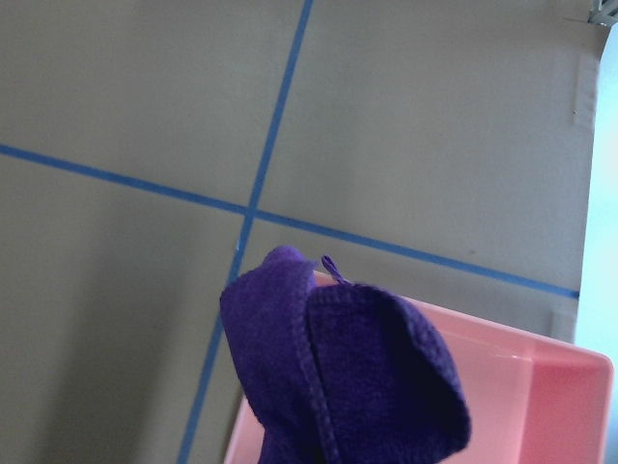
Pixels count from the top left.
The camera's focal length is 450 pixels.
Point (394,218) to point (311,14), how far? No need to be exact. Use a full sentence. Answer: Taking depth into account, point (394,218) and point (311,14) are 268 millimetres apart.
What's the camera depth reading for point (394,218)? No need to be exact. Use a full sentence. Answer: The depth at point (394,218) is 512 millimetres.
Is point (535,138) farther from the camera than point (61,333), or is it the other way around? Use a full sentence. Answer: Depth comparison of point (535,138) and point (61,333): the farther is point (535,138).
What depth would a depth sensor at the camera report for point (311,14)? No need to be exact. Use a full sentence. Answer: The z-distance from the camera to point (311,14) is 543 millimetres.
